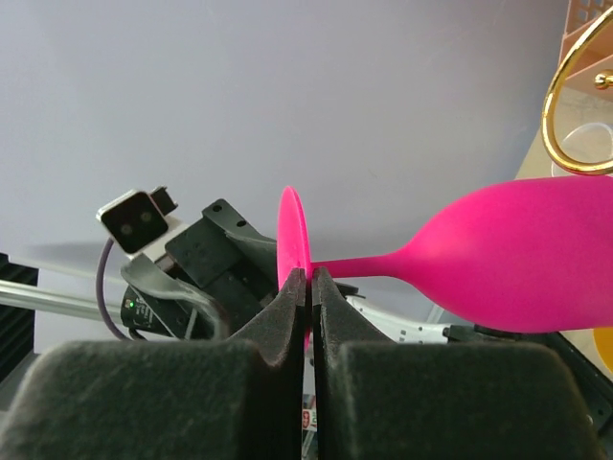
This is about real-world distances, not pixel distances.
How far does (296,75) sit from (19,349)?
84.47 inches

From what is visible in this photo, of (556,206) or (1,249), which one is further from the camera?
(1,249)

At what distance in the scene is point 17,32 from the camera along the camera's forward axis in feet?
1.937

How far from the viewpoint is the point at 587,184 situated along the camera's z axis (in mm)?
162

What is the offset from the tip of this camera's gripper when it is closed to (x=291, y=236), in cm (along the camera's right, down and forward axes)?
(-0.9, -1.5, 2.2)

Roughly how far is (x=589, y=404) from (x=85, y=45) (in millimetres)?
868

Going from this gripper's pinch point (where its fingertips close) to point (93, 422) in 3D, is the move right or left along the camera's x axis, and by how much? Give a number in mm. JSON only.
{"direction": "left", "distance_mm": 17}

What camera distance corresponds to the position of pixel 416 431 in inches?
1.19

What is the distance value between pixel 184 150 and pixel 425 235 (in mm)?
596

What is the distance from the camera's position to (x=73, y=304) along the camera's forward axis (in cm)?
71.3

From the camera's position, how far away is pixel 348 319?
0.304 ft

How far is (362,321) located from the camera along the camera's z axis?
0.091m

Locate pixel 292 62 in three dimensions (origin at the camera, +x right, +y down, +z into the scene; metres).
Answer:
(-0.033, -0.282, 0.614)

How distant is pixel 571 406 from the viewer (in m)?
0.032

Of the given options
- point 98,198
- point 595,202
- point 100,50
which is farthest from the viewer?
point 98,198

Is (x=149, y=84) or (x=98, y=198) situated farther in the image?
(x=98, y=198)

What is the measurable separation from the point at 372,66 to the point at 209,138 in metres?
0.306

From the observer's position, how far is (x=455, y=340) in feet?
1.512

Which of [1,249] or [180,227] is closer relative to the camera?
[180,227]

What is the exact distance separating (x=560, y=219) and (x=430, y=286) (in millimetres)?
60

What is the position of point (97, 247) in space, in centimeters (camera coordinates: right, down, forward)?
(-44.2, 2.6, 76.4)

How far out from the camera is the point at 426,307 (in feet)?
2.677

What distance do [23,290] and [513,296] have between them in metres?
0.852

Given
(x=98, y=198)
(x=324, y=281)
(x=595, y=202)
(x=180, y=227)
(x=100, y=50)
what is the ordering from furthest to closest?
(x=98, y=198)
(x=100, y=50)
(x=180, y=227)
(x=595, y=202)
(x=324, y=281)

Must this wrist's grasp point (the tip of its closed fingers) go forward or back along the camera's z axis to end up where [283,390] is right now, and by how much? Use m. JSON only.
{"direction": "back", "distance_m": 0.099}

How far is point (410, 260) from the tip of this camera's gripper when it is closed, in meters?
0.053

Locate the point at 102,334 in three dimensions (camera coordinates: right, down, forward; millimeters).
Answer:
(-509, 241, 898)
